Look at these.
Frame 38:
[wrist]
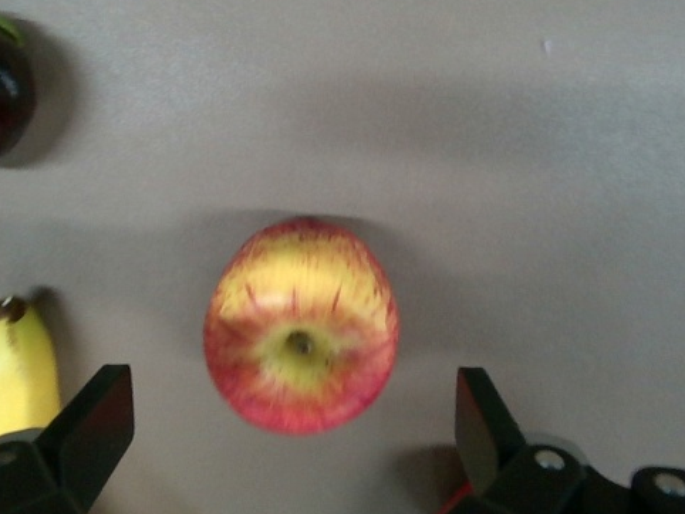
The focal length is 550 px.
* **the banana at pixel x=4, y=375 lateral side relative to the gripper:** left
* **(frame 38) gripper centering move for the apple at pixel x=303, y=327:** 0.2 centimetres right; 1.5 centimetres up
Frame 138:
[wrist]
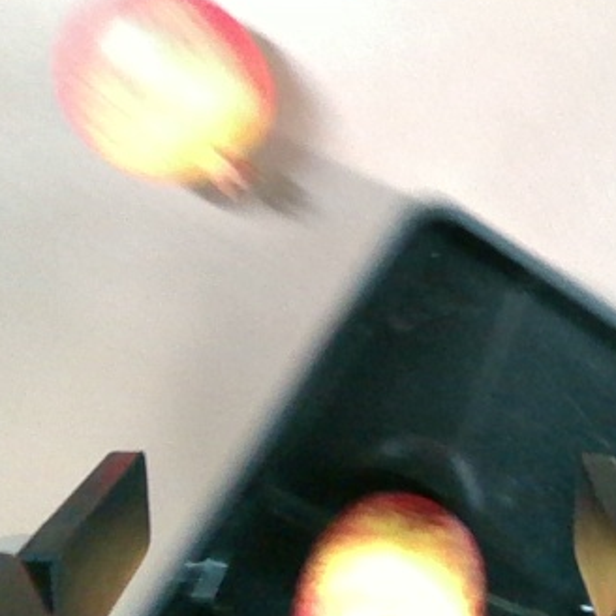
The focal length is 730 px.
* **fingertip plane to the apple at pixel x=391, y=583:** 9.3 centimetres
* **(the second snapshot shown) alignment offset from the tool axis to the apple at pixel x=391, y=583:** 0.4 centimetres right; 7.9 centimetres down
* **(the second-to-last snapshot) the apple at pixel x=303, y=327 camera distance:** 18.2 centimetres
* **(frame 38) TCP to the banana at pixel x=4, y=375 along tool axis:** 5.2 centimetres
